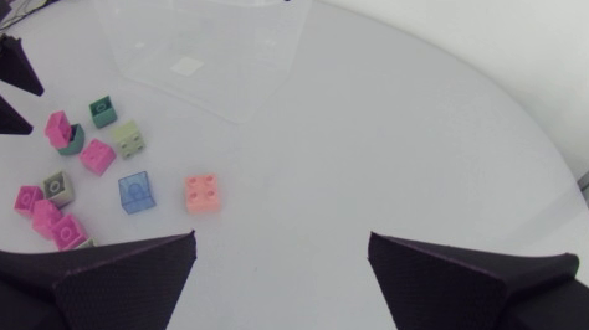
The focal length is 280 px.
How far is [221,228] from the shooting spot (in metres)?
0.25

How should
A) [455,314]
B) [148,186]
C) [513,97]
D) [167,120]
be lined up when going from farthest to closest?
[513,97] > [167,120] > [148,186] > [455,314]

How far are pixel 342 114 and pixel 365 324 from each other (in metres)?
0.26

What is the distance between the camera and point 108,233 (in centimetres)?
22.8

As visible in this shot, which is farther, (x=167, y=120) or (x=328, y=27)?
(x=328, y=27)

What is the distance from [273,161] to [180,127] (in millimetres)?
121

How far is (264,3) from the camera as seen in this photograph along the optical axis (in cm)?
18.5

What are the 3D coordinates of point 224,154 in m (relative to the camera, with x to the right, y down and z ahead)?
(-0.077, -0.012, 0.303)

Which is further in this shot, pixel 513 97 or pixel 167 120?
pixel 513 97

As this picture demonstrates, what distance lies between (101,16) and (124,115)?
0.14 meters

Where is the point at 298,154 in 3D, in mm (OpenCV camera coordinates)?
(5, -12, 318)

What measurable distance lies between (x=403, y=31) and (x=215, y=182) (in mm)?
573

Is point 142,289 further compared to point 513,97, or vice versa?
point 513,97

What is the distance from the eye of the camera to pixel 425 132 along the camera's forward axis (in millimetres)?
376

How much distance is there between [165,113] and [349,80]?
0.27 meters

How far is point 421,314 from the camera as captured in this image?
6.5cm

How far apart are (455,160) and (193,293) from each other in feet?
1.19

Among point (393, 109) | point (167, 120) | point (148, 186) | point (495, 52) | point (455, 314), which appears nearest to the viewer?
point (455, 314)

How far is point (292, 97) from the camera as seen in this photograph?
1.225 feet

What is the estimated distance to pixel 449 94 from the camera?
0.45 m

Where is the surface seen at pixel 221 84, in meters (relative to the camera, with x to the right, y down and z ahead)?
(-0.079, -0.088, 0.296)

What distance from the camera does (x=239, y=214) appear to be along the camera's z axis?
0.870 feet

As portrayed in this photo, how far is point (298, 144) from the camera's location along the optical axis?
326 millimetres
